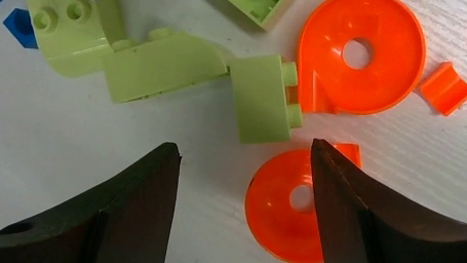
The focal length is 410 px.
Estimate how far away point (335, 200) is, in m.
0.105
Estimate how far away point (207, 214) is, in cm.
18.8
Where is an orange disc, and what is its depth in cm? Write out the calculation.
Pixel: (282, 208)
Edge pixels: (274, 156), (287, 262)
Size in pixels = sqrt((287 - 274)^2 + (262 - 156)^2) = 107 px
True size ≈ 4.4 cm
Distance = focal length * true size / size in pixels = 410 * 4.4 / 107 = 16.9 cm
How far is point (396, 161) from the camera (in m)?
0.174
